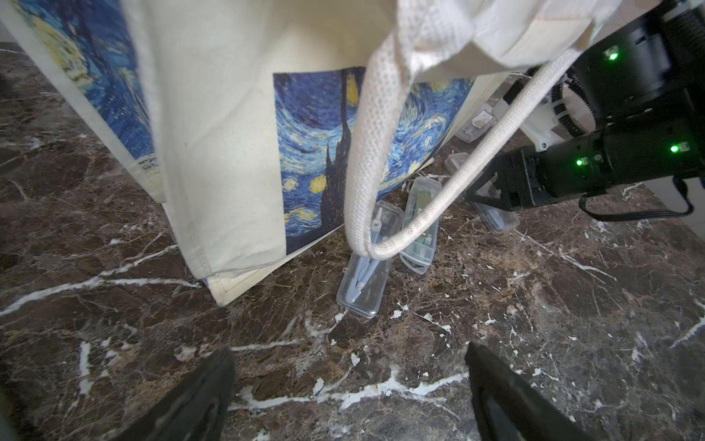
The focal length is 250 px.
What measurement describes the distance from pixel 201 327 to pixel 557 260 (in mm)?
451

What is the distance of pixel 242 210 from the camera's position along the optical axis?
0.150 m

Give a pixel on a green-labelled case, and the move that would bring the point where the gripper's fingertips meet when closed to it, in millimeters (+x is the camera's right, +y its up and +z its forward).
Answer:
[415, 257], offset (78, 8, 196)

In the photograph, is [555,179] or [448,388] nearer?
[448,388]

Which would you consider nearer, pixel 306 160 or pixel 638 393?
pixel 306 160

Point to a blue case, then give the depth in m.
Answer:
(360, 290), 0.258 m

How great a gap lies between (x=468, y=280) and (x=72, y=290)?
408 mm

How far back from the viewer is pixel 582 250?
1.213ft

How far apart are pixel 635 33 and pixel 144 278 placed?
0.459 m

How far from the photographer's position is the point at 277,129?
0.122 meters

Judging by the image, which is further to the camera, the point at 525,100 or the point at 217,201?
the point at 525,100

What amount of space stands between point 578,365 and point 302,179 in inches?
14.13

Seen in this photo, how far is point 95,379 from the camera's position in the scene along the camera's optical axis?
0.640ft

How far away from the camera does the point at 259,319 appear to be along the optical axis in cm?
23.9

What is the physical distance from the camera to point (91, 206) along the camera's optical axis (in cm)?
26.5

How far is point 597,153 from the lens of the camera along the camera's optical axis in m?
0.238

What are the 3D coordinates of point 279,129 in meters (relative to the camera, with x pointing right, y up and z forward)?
(-0.035, 0.042, 0.123)

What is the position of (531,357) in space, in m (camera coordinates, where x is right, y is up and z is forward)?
(0.200, -0.142, 0.270)

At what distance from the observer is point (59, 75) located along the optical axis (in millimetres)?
145
